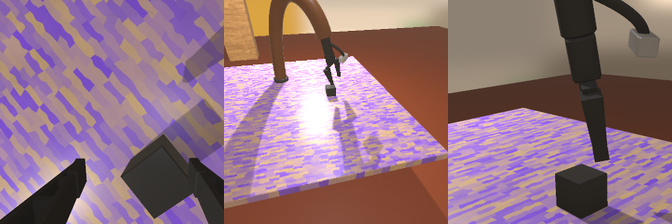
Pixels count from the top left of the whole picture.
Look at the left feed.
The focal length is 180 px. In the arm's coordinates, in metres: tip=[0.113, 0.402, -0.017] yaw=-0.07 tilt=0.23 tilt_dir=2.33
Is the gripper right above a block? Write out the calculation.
Block: pixel (158, 176)
Spot straight below the gripper: (149, 141)
Error right in the picture: about 0.013 m
Error up in the picture: about -0.019 m
Picture right, in the arm's axes = (cos(yaw), sin(yaw)) = (cos(-0.07), sin(-0.07)) = (0.998, -0.070)
Picture up, in the arm's axes = (-sin(yaw), cos(yaw)) = (0.070, 0.998)
Move = error right * picture right + error up * picture up = 0.013 * (0.998, -0.070) + (-0.019) * (0.070, 0.998) = (0.012, -0.020) m
Target = tip + move = (0.113, 0.402) + (0.012, -0.020) = (0.125, 0.382) m
Distance to move = sqrt(0.012^2 + (-0.020)^2) = 0.023 m
Lined up (within 0.02 m)? 0.023 >= 0.02, so no
